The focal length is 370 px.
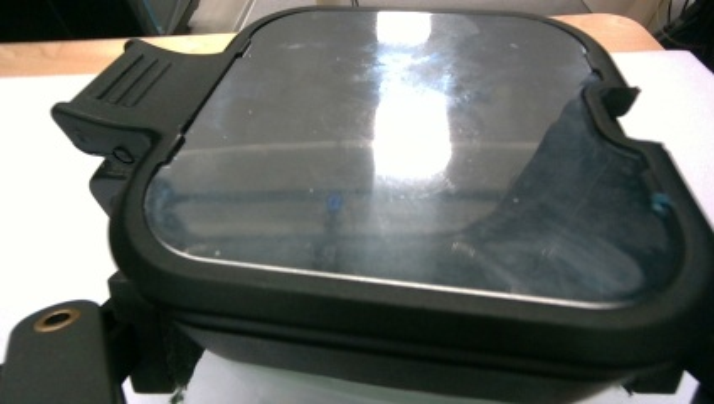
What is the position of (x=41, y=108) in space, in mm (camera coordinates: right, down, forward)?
(-191, -56, 220)

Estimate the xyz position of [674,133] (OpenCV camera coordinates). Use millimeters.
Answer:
(155, -33, 177)

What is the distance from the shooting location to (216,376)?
110 mm

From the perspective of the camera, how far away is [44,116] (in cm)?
21.4

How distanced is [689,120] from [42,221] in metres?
0.312

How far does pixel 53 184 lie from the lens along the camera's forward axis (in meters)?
0.178

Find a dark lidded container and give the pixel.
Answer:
(404, 202)

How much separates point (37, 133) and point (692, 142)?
340 mm

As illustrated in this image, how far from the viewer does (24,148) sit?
197 millimetres

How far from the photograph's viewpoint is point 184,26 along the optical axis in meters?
1.259

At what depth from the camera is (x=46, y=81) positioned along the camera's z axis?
0.790 feet

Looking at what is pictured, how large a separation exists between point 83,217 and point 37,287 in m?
0.034

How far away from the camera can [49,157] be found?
191 millimetres

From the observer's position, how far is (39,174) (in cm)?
18.3
